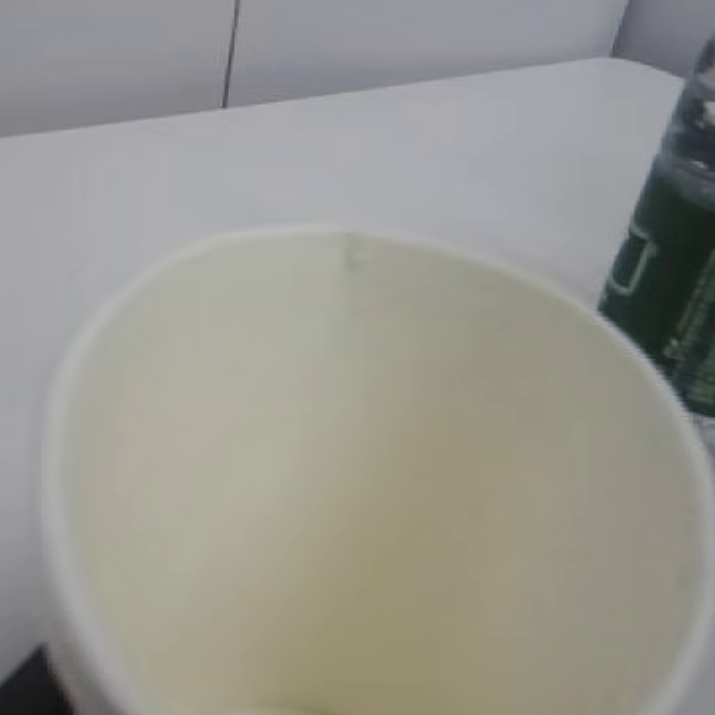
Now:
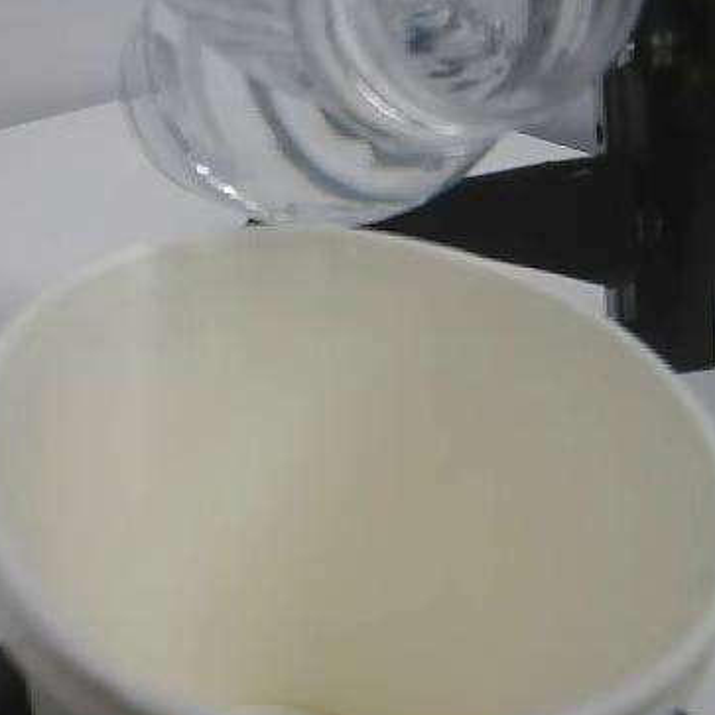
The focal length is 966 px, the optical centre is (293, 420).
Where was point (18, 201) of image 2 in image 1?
[403, 146]
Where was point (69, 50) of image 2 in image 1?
[443, 22]
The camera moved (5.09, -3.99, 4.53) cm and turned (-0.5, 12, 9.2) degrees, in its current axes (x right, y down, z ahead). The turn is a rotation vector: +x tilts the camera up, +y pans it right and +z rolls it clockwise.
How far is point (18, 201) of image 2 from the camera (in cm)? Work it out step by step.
In image 1: (403, 146)
Lens distortion: small
Corrected for the turn = (403, 146) rotated by (0.5, -12, -9.2) degrees = (155, 138)
Shift in x = 155 - 18 = 137 px
Pixels from centre = 155 - 293 = -138 px
Depth = (focal length * move right - pixels from centre * move ahead) / shift = (966 * 5.09 - (-138) * 4.53) / 137 = (4916.94 - (-625.14)) / 137 = 5542.08 / 137 = 40.5 cm
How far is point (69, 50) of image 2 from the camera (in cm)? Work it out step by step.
In image 1: (443, 22)
Lens distortion: small
Corrected for the turn = (443, 22) rotated by (0.5, -12, -9.2) degrees = (174, 11)
Shift in x = 174 - 69 = 105 px
Pixels from centre = 174 - 293 = -119 px
Depth = (focal length * move right - pixels from centre * move ahead) / shift = (966 * 5.09 - (-119) * 4.53) / 105 = (4916.94 - (-539.07)) / 105 = 5456.01 / 105 = 52.0 cm
